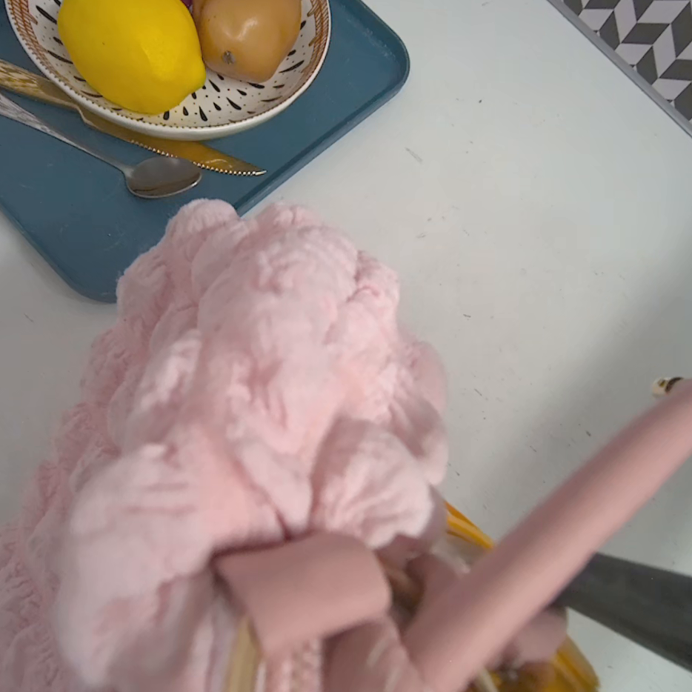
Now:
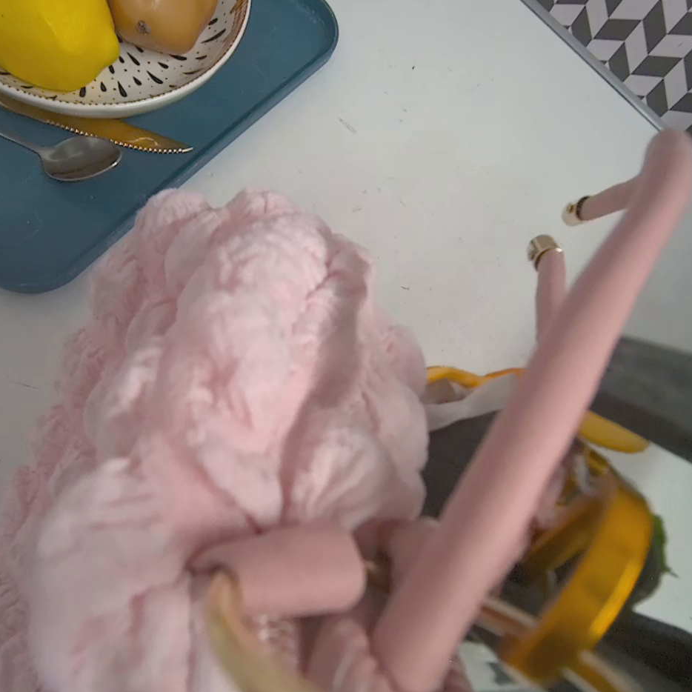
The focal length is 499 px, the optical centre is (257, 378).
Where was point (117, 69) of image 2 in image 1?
[199, 95]
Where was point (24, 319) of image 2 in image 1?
[103, 326]
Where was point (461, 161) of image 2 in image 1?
[526, 194]
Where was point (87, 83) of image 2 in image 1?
[171, 107]
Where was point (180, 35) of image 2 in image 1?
[261, 65]
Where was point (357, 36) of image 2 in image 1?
[427, 70]
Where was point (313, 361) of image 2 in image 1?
moved
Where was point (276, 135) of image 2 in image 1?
[345, 162]
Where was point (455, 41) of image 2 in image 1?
[521, 77]
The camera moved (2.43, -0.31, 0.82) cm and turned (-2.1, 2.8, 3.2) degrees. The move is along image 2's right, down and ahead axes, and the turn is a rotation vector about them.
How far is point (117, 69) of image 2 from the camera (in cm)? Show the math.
In image 1: (199, 95)
Lens distortion: small, but non-square pixels can throw off triangulation
Depth: about 31.9 cm
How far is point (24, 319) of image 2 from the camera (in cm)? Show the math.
In image 1: (103, 326)
Lens distortion: small
With the camera's turn undone = (103, 326) rotated by (2.1, -2.8, -3.2) degrees = (72, 316)
Disparity in x = 72 - 24 = 48 px
Pixels from centre = 72 - 257 = -185 px
Depth = (focal length * move right - pixels from centre * move ahead) / disparity = (499 * 2.43 - (-185) * 0.82) / 48 = (1212.57 - (-151.7)) / 48 = 1364.27 / 48 = 28.4 cm
